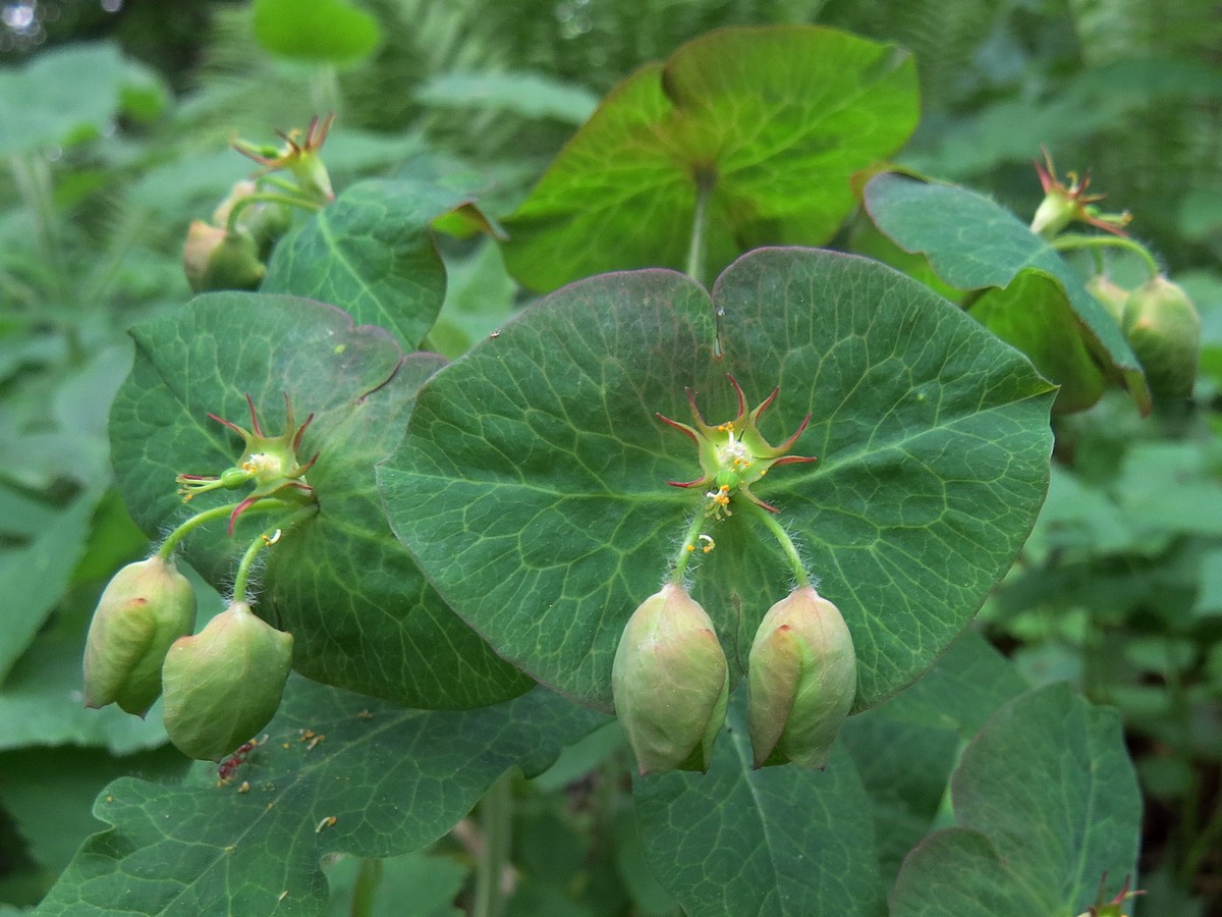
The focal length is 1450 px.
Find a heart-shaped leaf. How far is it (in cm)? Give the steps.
Position in the image: (604, 464)
Edges: (384, 493), (1049, 434)
Apparent size = √((1049 - 384)² + (493 - 434)²) = 668 px
Physical size ≈ 2.7 cm
Depth = focal length · physical size / apparent size = 1450 · 2.7 / 668 = 5.9 cm
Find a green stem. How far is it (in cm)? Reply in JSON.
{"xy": [213, 515], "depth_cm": 6.0}
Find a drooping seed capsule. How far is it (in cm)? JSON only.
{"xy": [670, 684], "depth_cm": 5.3}
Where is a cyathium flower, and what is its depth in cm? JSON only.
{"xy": [734, 452], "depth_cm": 5.8}
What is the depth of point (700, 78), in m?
0.077
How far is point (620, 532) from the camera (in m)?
0.060
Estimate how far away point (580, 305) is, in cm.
5.9
